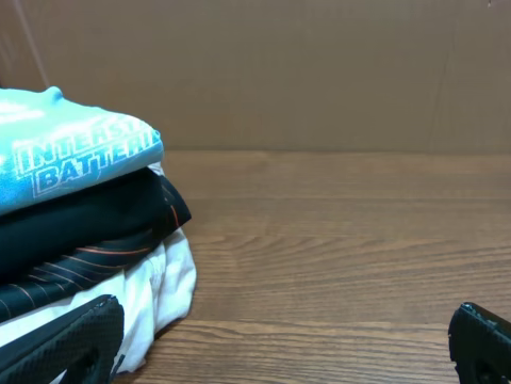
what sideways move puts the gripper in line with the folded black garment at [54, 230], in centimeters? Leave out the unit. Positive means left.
+16
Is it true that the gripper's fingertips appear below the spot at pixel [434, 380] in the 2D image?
nope
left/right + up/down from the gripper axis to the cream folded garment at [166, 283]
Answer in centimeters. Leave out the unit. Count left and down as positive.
[+11, +13]
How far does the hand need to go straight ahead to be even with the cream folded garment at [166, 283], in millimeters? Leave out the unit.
168
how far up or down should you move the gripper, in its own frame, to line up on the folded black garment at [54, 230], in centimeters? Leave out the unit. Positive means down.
+5
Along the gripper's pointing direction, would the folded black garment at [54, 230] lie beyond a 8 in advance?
nope
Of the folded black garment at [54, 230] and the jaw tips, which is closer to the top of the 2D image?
the folded black garment at [54, 230]
